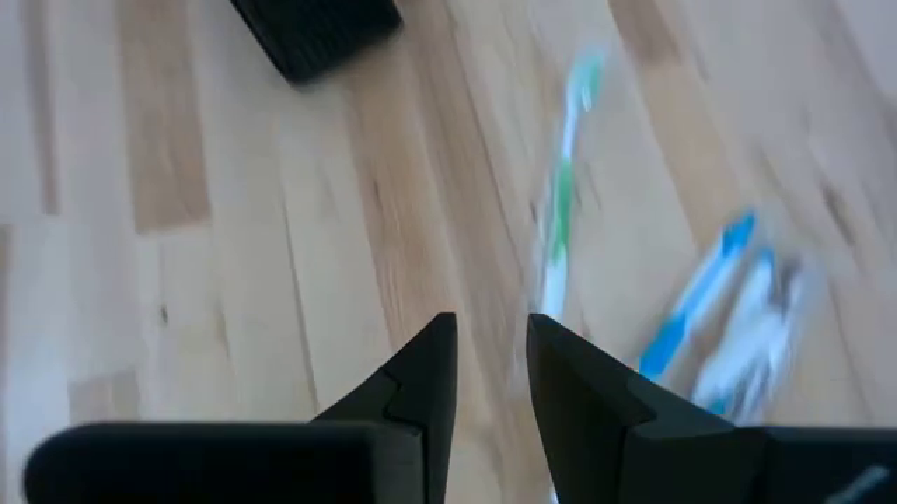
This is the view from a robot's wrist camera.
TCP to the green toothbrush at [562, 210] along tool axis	150 millimeters
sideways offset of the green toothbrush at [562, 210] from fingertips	Right: 53 millimeters
